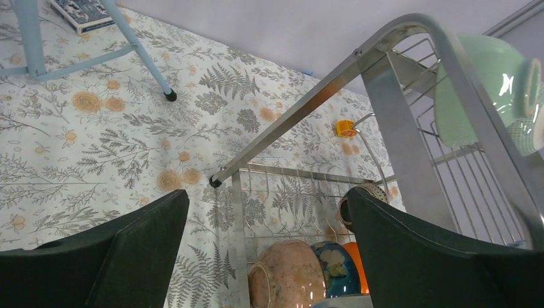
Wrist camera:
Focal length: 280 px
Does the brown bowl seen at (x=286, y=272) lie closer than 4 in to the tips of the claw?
no
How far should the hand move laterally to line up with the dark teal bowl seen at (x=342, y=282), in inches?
4.0 to the right
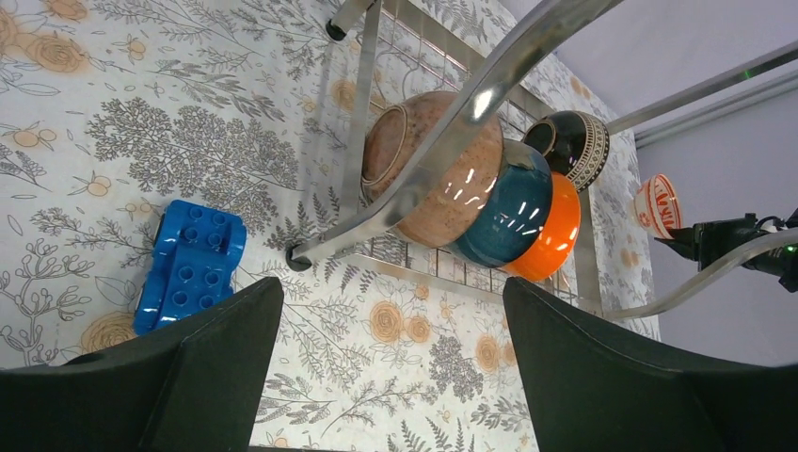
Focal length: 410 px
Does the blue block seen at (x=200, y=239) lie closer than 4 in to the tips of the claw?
no
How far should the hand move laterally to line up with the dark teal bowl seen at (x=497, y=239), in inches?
3.2 to the right
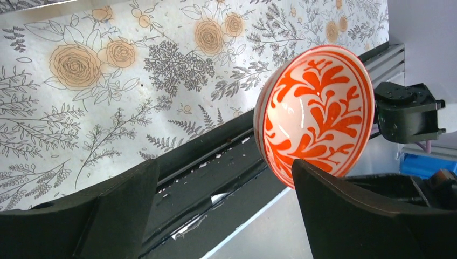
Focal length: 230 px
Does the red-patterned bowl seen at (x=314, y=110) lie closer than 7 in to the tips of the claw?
yes
